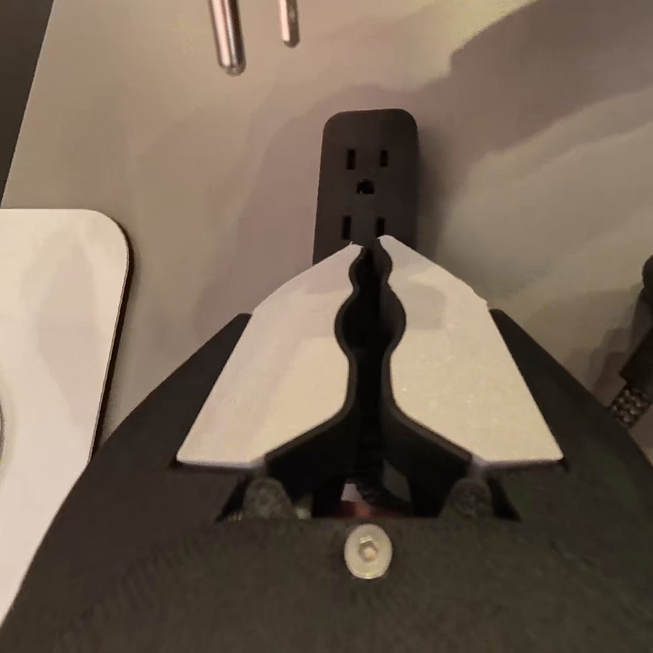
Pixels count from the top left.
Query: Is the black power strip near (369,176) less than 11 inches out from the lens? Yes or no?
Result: yes
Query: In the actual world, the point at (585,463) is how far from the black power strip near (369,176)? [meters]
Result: Roughly 0.12 meters in a straight line.
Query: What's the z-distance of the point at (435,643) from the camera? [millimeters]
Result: 45 millimeters from the camera.
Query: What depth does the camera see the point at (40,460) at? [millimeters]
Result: The point at (40,460) sits about 193 millimeters away.
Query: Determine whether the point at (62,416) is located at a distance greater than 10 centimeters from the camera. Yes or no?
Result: yes
